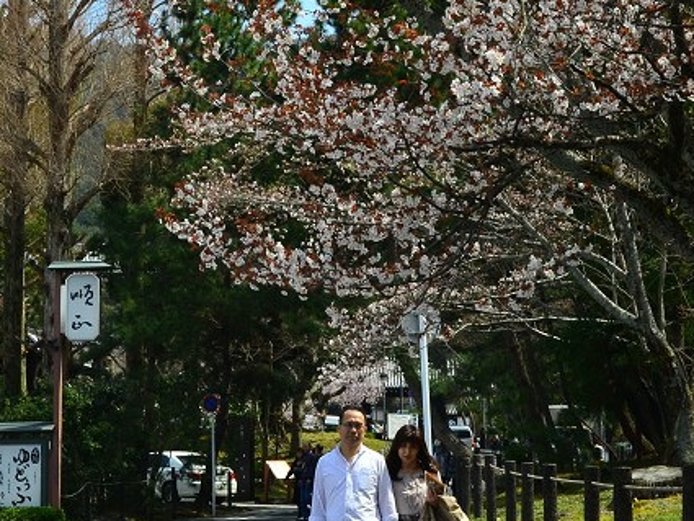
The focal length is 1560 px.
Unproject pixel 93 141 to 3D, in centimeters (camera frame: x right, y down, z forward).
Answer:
(-662, -311, 4039)

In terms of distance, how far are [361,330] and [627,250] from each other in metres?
7.95

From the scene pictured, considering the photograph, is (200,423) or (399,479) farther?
(200,423)

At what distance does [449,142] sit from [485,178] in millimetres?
1870

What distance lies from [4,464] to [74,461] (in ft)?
14.9

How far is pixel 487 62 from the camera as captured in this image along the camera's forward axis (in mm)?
11187

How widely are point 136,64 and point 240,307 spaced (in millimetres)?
6584

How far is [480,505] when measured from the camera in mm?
27110

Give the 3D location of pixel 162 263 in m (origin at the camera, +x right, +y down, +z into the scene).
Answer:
(-4.52, 0.08, 38.05)

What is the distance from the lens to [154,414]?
39.5 m

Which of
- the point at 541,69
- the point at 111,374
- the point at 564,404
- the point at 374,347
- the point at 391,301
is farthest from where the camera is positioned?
the point at 111,374

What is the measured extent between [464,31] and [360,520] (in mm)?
3557

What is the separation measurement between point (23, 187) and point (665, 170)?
1212 inches

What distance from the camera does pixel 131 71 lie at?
3893 centimetres

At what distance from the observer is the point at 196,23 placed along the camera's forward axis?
3329cm

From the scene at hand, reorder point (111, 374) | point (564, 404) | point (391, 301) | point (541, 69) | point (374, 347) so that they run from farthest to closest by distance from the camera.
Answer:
point (111, 374), point (564, 404), point (374, 347), point (391, 301), point (541, 69)

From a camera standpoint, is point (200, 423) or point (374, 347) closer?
point (374, 347)

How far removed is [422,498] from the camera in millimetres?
11961

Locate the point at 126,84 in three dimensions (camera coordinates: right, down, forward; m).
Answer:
(-5.55, -4.43, 38.82)

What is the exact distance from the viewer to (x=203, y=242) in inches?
892

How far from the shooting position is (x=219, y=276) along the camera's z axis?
37193 millimetres

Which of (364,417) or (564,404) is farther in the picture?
(564,404)

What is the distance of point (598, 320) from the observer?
29.2 m
